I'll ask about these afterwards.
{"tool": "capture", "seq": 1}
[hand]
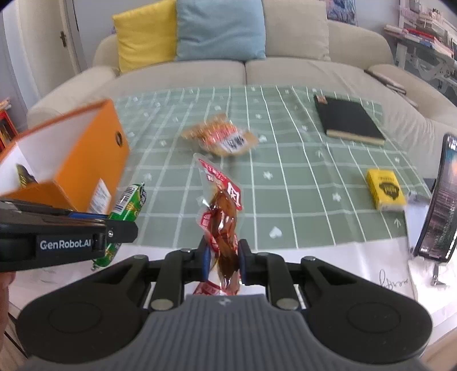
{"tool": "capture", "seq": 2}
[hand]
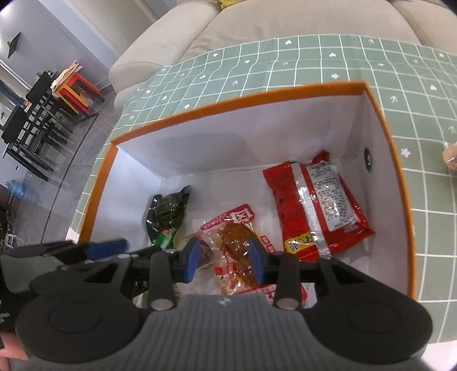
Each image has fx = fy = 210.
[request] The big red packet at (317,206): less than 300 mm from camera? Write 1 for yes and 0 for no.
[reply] 1
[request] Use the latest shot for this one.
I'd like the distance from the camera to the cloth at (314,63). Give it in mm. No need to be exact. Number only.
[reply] 316
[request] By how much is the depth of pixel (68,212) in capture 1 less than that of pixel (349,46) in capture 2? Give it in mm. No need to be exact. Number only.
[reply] 152
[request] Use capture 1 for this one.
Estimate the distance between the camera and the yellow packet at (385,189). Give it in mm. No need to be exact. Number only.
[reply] 251
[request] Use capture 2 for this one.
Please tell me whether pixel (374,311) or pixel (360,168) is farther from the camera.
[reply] pixel (360,168)
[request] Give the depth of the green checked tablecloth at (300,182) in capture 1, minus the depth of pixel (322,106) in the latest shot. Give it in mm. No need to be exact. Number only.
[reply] 139
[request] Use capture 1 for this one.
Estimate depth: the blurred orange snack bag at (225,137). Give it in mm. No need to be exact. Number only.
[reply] 327
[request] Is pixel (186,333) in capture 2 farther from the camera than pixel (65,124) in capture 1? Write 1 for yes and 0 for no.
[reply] 0
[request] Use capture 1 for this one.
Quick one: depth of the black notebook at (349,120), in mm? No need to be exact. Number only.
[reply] 405
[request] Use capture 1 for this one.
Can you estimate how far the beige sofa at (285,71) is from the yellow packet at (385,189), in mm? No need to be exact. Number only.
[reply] 615
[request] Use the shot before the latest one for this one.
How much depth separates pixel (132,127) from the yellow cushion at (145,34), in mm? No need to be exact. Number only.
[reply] 381
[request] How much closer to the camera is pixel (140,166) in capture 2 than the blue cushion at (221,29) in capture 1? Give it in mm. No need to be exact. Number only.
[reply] 479
